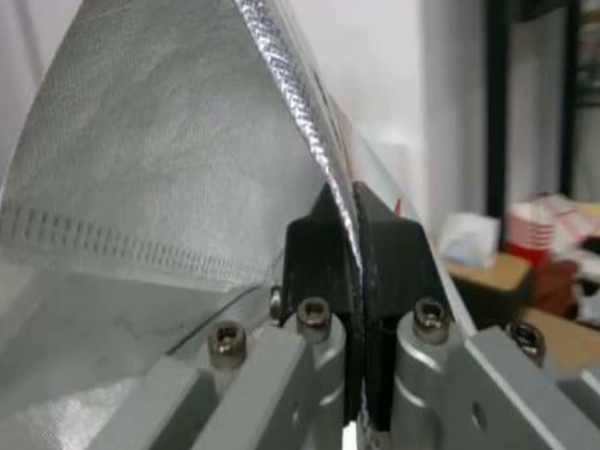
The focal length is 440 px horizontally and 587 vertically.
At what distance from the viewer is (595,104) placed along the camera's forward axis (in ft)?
3.092

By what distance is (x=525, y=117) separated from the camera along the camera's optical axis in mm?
868

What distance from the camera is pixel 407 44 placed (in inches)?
23.70

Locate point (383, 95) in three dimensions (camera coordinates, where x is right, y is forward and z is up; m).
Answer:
(0.128, 0.659, 0.149)

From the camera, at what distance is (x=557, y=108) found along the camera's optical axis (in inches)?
35.80

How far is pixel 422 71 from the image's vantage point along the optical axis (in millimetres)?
603

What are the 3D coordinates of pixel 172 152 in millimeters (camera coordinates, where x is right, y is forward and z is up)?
(-50, 173, 22)

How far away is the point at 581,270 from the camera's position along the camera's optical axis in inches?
27.87

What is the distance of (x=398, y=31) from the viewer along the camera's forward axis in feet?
1.993

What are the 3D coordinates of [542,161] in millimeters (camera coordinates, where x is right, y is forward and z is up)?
(533, 938, 105)

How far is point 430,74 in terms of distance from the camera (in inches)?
24.39

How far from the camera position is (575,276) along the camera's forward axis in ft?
2.297
